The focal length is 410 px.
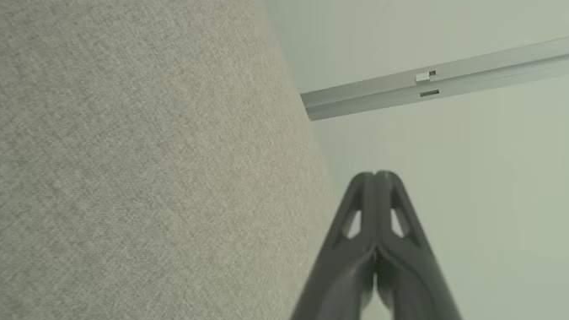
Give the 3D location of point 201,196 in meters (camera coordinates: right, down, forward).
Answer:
(-0.047, 0.021, 0.255)

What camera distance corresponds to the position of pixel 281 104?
38.7 cm

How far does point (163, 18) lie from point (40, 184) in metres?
0.12

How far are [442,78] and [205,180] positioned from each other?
57.1cm

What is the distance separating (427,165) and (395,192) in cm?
76.0

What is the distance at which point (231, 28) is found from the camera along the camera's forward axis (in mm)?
321

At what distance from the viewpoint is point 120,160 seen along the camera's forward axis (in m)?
0.21

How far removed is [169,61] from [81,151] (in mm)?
82

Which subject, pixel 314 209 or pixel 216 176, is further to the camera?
pixel 314 209

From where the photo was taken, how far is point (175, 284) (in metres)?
0.22

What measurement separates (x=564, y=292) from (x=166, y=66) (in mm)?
1043

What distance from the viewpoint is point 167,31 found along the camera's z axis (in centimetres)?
25.2

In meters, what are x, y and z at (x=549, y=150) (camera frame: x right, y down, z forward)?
(0.508, -0.019, 0.715)

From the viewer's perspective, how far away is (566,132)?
2.258ft

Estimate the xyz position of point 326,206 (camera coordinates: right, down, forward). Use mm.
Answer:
(47, 50, 449)

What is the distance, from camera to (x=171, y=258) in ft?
0.74

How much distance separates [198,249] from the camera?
245mm

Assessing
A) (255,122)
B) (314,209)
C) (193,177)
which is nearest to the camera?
(193,177)

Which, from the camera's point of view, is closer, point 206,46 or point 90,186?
point 90,186

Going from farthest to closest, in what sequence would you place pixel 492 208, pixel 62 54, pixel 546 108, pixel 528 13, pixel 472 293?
1. pixel 472 293
2. pixel 492 208
3. pixel 546 108
4. pixel 528 13
5. pixel 62 54

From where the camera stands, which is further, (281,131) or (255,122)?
(281,131)

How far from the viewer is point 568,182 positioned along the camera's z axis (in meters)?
0.74

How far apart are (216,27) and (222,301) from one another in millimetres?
183
